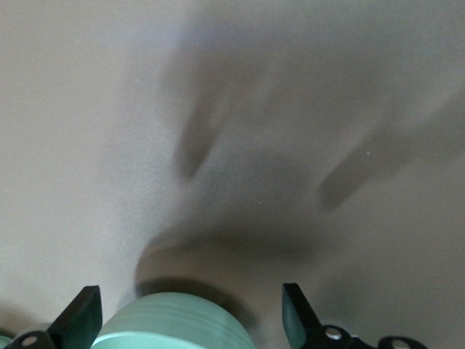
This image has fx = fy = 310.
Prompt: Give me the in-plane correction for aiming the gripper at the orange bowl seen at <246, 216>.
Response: I can't see the orange bowl here.

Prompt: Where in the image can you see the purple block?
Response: I don't see the purple block anywhere in the frame.

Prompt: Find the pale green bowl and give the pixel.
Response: <176, 334>

